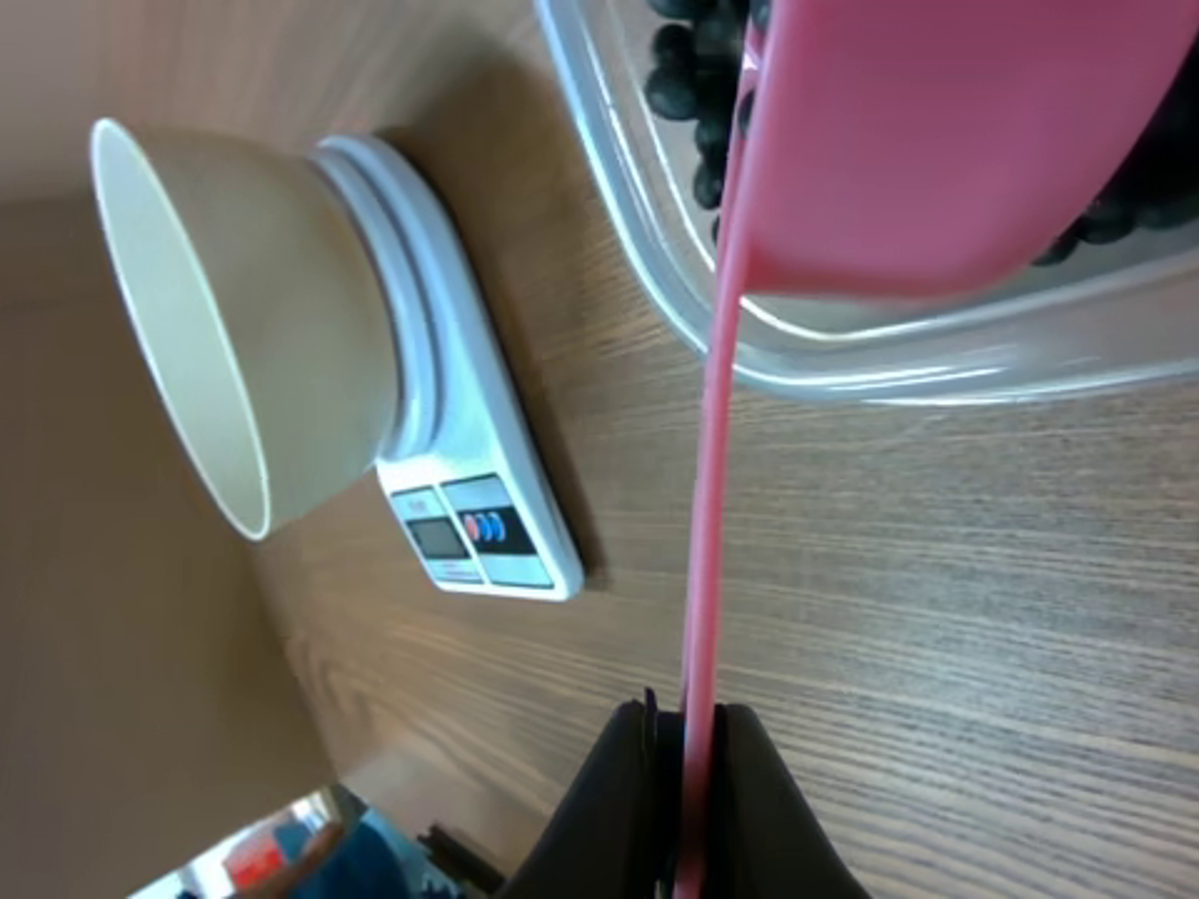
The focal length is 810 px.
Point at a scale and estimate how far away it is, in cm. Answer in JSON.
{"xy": [460, 475], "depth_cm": 36.0}
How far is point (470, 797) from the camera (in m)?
0.605
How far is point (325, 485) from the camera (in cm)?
31.7
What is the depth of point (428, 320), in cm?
31.8
